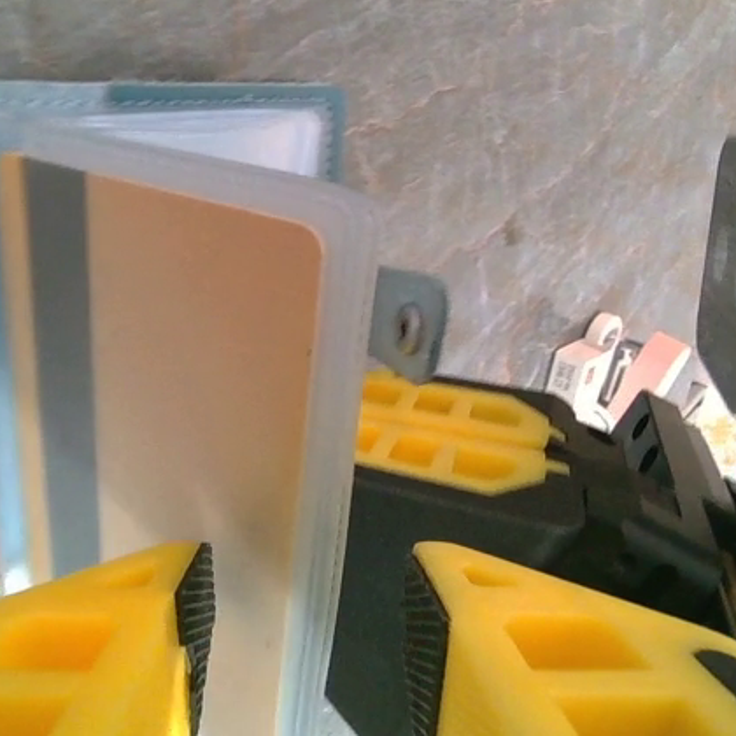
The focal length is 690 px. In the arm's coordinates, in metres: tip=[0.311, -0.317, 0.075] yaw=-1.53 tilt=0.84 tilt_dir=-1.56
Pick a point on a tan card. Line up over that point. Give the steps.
Tan card: pixel (204, 423)
Where the gripper would land: (70, 406)
Error right in the picture: about -0.007 m (as if seen from straight overhead; perspective puts the point's pixel right of the landing spot)
Error up in the picture: about 0.024 m (as if seen from straight overhead; perspective puts the point's pixel below the landing spot)
Picture right, in the arm's axes = (cos(yaw), sin(yaw)) = (cos(-1.53), sin(-1.53)) = (0.041, -0.999)
Picture up, in the arm's axes = (-sin(yaw), cos(yaw)) = (0.999, 0.041)
Move = error right * picture right + error up * picture up = -0.007 * (0.041, -0.999) + 0.024 * (0.999, 0.041) = (0.024, 0.008) m
Target = tip + move = (0.311, -0.317) + (0.024, 0.008) = (0.335, -0.309) m
Distance to move = sqrt(0.024^2 + 0.008^2) = 0.025 m
Already lined up (within 0.02 m)? 0.025 >= 0.02, so no
